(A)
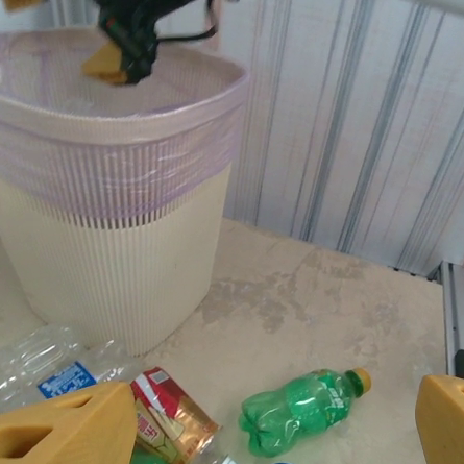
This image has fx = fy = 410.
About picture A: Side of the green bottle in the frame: right.
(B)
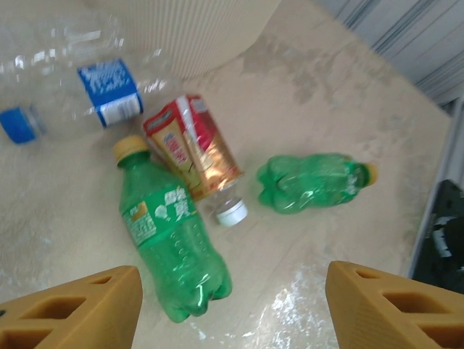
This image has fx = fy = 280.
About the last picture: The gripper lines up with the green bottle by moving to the left.
